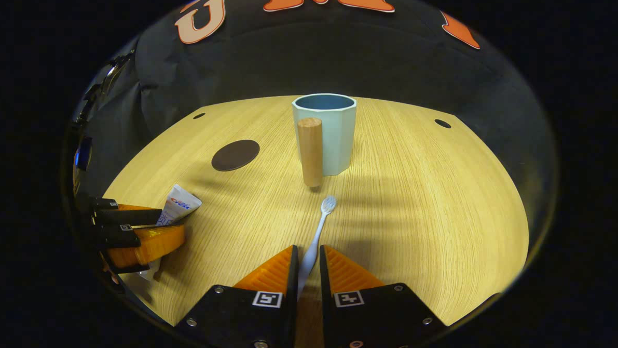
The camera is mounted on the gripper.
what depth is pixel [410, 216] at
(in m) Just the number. 0.182
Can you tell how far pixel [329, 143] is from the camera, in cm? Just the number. 19.3
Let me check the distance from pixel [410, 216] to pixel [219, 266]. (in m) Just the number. 0.247
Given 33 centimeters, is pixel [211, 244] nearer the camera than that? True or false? true
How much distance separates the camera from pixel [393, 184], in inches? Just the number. 8.8
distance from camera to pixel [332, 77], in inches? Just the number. 17.1
